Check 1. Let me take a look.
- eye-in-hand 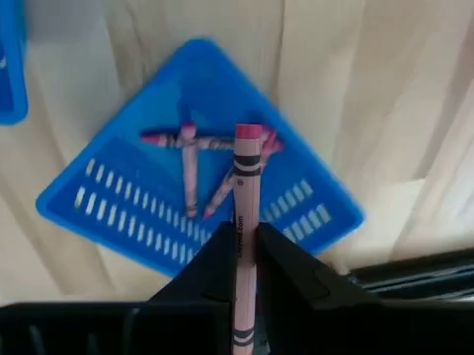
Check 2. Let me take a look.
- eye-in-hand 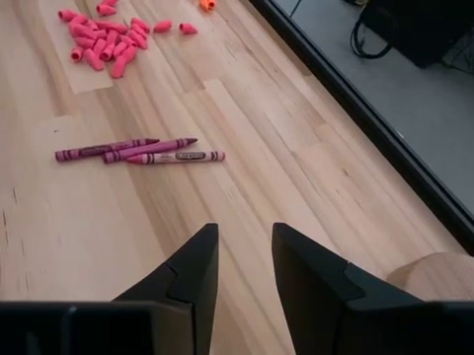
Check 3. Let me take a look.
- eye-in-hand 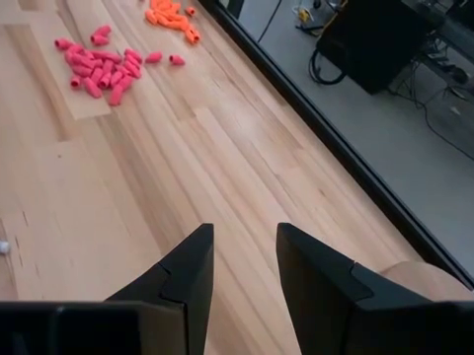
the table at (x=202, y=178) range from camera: 13.4 in
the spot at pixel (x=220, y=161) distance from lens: 14.4 in
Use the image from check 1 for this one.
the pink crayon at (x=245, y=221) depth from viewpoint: 3.8 in
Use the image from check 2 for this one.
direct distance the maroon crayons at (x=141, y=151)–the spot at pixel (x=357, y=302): 10.2 in
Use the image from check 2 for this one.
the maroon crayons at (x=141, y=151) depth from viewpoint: 11.4 in
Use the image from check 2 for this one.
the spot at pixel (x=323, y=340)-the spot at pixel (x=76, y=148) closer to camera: the spot at pixel (x=323, y=340)
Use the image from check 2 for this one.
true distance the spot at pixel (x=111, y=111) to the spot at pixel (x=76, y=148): 2.2 in
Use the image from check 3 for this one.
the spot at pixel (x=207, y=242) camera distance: 3.4 in
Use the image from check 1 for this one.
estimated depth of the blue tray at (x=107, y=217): 6.9 in
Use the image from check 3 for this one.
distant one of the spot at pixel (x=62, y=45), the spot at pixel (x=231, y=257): the spot at pixel (x=62, y=45)
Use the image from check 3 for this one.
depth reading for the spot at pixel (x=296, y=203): 14.4 in
